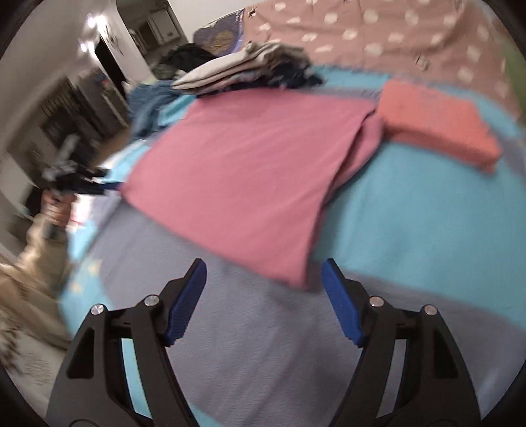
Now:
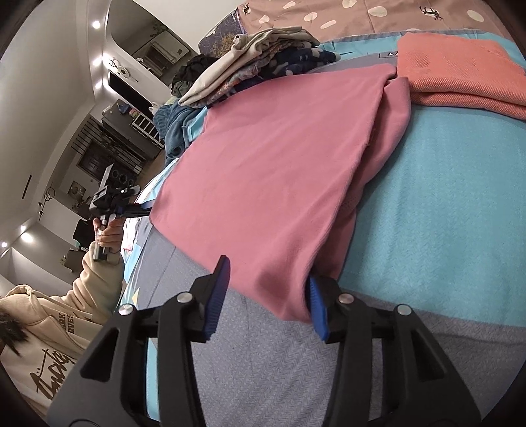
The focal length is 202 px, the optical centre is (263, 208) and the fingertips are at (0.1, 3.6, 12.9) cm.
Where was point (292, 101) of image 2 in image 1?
[280, 112]
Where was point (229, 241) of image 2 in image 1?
[214, 217]
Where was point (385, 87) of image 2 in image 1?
[364, 121]
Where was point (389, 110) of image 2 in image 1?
[363, 138]
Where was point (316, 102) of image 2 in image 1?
[303, 119]
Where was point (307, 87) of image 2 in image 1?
[296, 102]
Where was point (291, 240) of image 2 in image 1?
[280, 221]
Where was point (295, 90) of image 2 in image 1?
[284, 103]
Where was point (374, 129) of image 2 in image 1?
[350, 150]
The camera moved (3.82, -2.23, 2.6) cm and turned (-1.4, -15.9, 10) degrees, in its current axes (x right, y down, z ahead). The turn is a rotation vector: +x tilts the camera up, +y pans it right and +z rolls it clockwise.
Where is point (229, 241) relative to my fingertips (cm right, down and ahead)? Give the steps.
In image 1: (214, 217)
Lens distortion: small
Corrected for the turn = (214, 217) rotated by (1.4, 15.9, -10) degrees = (273, 215)
Parallax in x = 273 − 229 = 44 px
Pixels from centre = 273 − 263 = 10 px
Depth = (focal length × move right − pixels from centre × move ahead) ÷ parallax = (202 × 3.82 − 10 × 2.6) ÷ 44 = (771.64 − 26) ÷ 44 = 745.64 ÷ 44 = 16.9 cm
Right of the camera = (x − centre x) × depth ÷ focal length = (229 − 263) × 16.9 ÷ 202 = -2.8 cm
Down from the camera = (y − centre y) × depth ÷ focal length = (241 − 208) × 16.9 ÷ 202 = 2.8 cm
Offset = (right, down, depth) − fingertips = (-2.8, 2.8, 16.9) − (0.1, 3.6, 12.9) = (-2.9, -0.8, 4.0) cm
If I closed now, would that point be between the fingertips? no
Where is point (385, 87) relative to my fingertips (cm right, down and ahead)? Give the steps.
In image 1: (364, 121)
Lens distortion: too large to triangulate
Estimated depth ≈ 13.9 cm
Right of the camera ≈ 11.5 cm
Down from the camera ≈ -11.3 cm
Offset = (right, down, depth) − fingertips = (11.5, -11.3, 13.9) − (0.1, 3.6, 12.9) = (11.4, -14.9, 1.0) cm
If I closed now, would that point be between the fingertips? no
